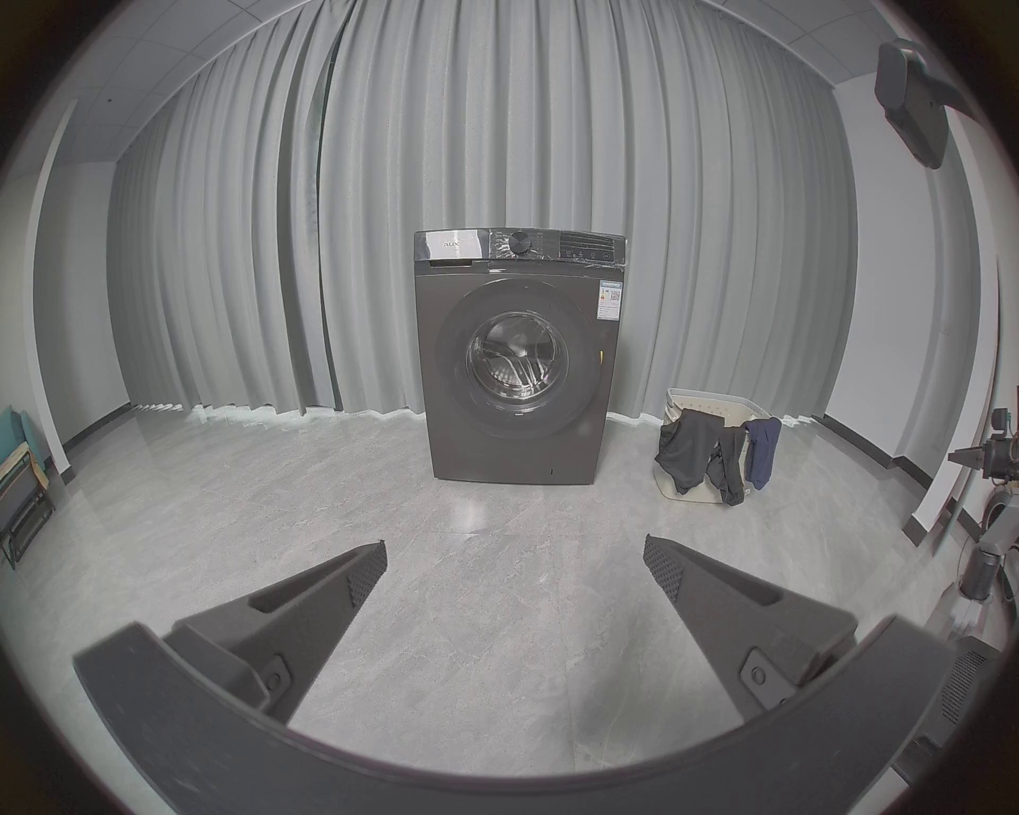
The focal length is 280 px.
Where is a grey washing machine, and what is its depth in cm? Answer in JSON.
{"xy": [518, 310], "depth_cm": 74.6}
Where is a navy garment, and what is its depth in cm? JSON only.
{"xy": [762, 431], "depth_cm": 67.8}
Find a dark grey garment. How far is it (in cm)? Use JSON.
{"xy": [688, 442], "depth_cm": 77.6}
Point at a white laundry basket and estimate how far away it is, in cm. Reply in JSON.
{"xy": [734, 408], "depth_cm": 93.1}
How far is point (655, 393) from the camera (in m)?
1.45
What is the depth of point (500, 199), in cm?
107.0
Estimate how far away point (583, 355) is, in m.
0.77
